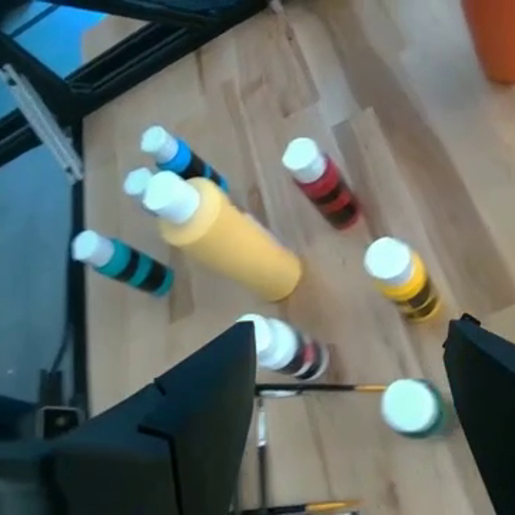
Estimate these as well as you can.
| wrist image vertical delta from the tool axis to the black-and-white bottle at x=281, y=345 | Down 0.11 m. |
| tool tip to the black-and-white bottle at x=281, y=345 along axis | 0.17 m. |
| in-plane offset from the tool axis to the green-capped bottle at x=411, y=408 | Right 0.04 m, down 0.10 m. |
| remaining end effector advance to the green-capped bottle at x=411, y=408 | 0.10 m. |
| the black-and-white bottle at x=281, y=345 offset left or right of the jaws | Left 0.03 m. |
